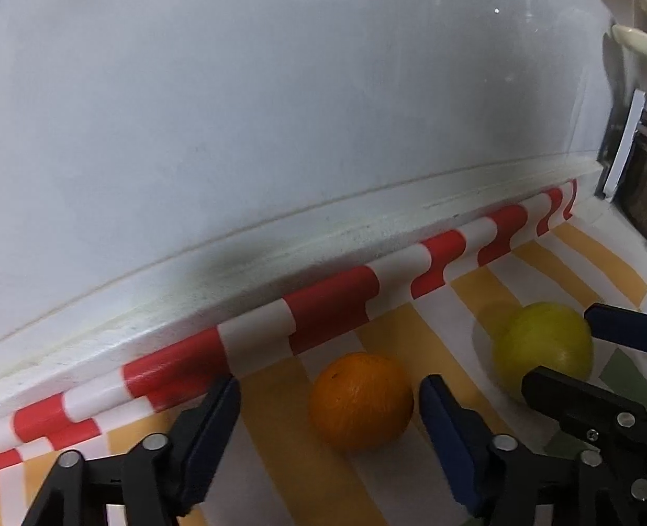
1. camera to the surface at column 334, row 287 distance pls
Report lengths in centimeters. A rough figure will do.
Roughly 14 cm
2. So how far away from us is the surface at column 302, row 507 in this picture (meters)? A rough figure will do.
Roughly 0.10 m
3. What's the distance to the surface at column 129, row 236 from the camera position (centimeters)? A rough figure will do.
Roughly 10 cm
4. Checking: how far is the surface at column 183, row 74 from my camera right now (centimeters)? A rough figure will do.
Roughly 8 cm
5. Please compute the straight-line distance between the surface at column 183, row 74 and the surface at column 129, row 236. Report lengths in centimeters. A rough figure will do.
Roughly 6 cm
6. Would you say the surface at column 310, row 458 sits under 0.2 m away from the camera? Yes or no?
Yes
